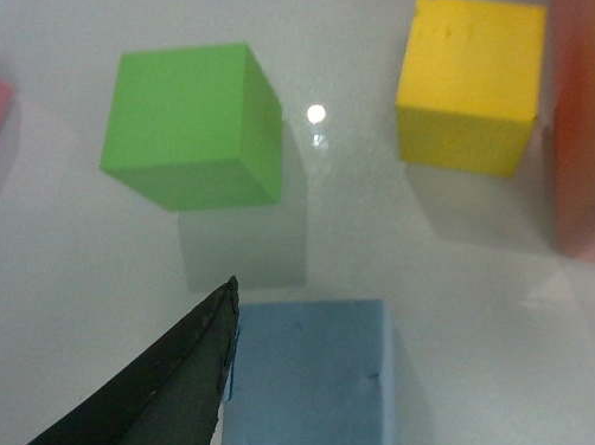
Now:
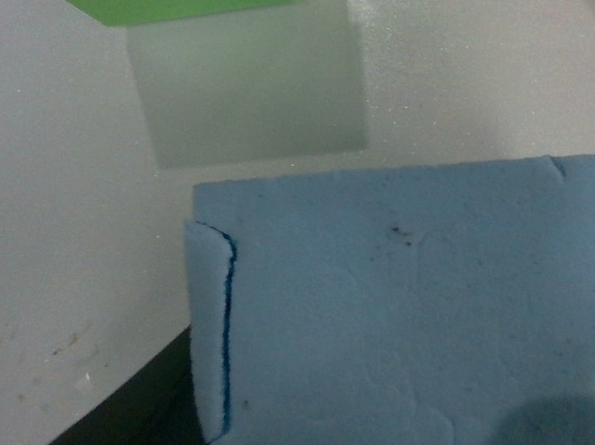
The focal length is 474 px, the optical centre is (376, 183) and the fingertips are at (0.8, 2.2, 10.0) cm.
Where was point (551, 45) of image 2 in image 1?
[404, 234]
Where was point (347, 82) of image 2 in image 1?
[298, 248]
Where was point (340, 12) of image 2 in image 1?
[297, 212]
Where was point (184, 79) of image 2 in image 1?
[208, 242]
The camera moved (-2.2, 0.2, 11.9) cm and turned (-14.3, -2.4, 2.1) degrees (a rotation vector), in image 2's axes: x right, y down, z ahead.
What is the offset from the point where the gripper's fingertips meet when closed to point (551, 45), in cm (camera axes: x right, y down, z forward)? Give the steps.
In image 1: (404, 234)
Lens distortion: small
Without the rotation = (404, 234) rotated by (14.3, 2.4, -2.1) degrees = (424, 114)
Parallax in x = 424 - 551 = -127 px
Pixels from centre = 424 - 376 = 48 px
Depth = (focal length × move right - pixels from centre × move ahead) / parallax = (474 × (-2.2) - 48 × 11.9) / (-127) = (-1042.8 - 571.2) / (-127) = -1614 / (-127) = 12.7 cm
Right of the camera = (x - centre x) × depth / focal length = (551 - 376) × 12.7 / 474 = 4.7 cm
Down from the camera = (y - centre y) × depth / focal length = (45 - 183) × 12.7 / 474 = -3.7 cm
From the fingertips = (right, down, depth) - fingertips = (4.7, -3.7, 12.7) - (0.8, 2.2, 10.0) = (3.9, -5.9, 2.7) cm
Between the fingers? no
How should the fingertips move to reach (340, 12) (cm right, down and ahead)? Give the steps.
In image 1: (297, 212)
Lens distortion: small
Without the rotation = (297, 212) rotated by (14.3, 2.4, -2.1) degrees = (315, 95)
Parallax in y = 95 - 12 = 83 px
Pixels from centre = 95 - 183 = -88 px
Depth = (focal length × move down - pixels from centre × move ahead) / parallax = (474 × 0.2 - (-88) × 11.9) / 83 = (94.8 - (-1047.2)) / 83 = 1142 / 83 = 13.8 cm
Right of the camera = (x - centre x) × depth / focal length = (340 - 376) × 13.8 / 474 = -1.0 cm
Down from the camera = (y - centre y) × depth / focal length = (12 - 183) × 13.8 / 474 = -5.0 cm
From the fingertips = (right, down, depth) - fingertips = (-1.0, -5.0, 13.8) - (0.8, 2.2, 10.0) = (-1.8, -7.2, 3.8) cm
Between the fingers? no
